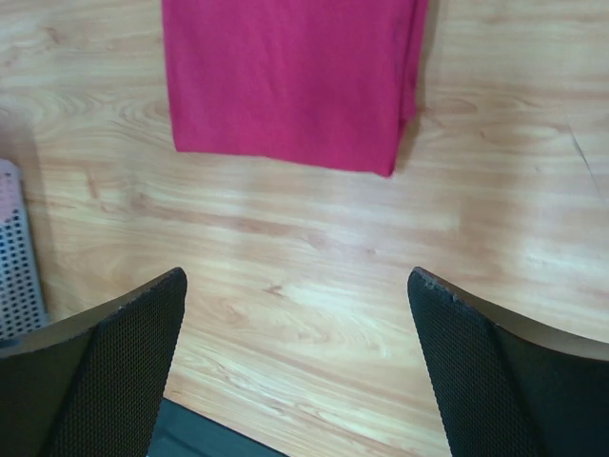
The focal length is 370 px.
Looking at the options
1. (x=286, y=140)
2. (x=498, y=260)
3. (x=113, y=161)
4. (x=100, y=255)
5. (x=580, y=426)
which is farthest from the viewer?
(x=100, y=255)

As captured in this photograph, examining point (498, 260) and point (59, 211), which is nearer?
point (498, 260)

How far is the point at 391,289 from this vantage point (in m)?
0.311

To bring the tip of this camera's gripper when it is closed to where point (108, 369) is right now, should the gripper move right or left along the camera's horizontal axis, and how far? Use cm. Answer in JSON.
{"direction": "left", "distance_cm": 4.6}

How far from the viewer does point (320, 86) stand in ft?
0.924

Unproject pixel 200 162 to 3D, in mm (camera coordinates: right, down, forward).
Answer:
(-102, -66, 375)

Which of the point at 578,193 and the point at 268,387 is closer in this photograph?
the point at 578,193

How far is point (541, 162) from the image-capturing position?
24.0cm

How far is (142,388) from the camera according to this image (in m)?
0.107

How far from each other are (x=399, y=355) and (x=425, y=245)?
0.343 ft

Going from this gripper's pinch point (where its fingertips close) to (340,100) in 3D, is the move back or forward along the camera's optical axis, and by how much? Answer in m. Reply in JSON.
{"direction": "forward", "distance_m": 0.127}

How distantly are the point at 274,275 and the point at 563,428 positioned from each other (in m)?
0.310

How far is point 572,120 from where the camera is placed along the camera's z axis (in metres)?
0.228

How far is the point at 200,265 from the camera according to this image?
410 millimetres

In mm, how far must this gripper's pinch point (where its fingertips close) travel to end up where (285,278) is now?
213

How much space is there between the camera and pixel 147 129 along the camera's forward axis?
40.0 cm

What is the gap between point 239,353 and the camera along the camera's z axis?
1.357 ft

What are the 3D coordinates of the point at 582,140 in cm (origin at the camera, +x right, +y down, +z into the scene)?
(17.7, -5.4, 22.8)

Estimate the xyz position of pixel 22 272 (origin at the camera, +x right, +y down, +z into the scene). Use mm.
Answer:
(-419, 69, 548)

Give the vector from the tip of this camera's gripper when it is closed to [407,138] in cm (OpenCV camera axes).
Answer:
(8.2, -8.7, 12.7)

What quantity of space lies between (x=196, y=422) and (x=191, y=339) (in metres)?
0.123

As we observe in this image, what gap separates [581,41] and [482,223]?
0.123 m

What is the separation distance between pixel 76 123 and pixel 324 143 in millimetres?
347

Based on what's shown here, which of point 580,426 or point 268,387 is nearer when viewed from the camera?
point 580,426

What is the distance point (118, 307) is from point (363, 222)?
23.5 cm

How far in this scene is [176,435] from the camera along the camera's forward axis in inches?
19.81

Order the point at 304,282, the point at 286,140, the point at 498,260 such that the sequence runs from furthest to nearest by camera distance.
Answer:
the point at 304,282 → the point at 286,140 → the point at 498,260
